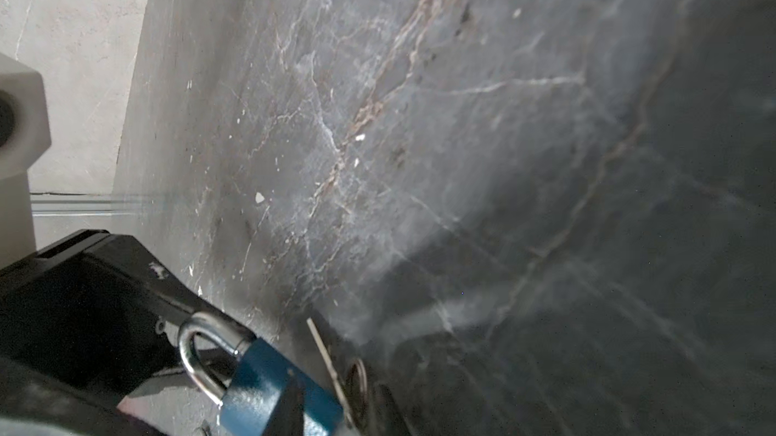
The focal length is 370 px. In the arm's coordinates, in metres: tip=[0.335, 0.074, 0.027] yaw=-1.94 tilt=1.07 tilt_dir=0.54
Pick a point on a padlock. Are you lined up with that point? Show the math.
Padlock: pixel (247, 400)
Going straight down, the gripper lands at: (380, 384)
Gap right in the image ≈ -0.036 m
Gap up in the image ≈ -0.010 m
Image right, in the arm's axes = (cos(yaw), sin(yaw)) = (cos(-1.94), sin(-1.94)) = (-0.361, -0.933)
Image up, in the arm's axes = (-sin(yaw), cos(yaw)) = (0.933, -0.361)
Move = gap right × image right + gap up × image up = -0.036 × (-0.361, -0.933) + (-0.010) × (0.933, -0.361) = (0.004, 0.037) m
Target = tip + move = (0.335, 0.074) + (0.004, 0.037) = (0.339, 0.111) m
Distance to move = √(0.004² + 0.037²) = 0.037 m
Lined up (within 0.02 m)? 0.037 ≥ 0.02, so no
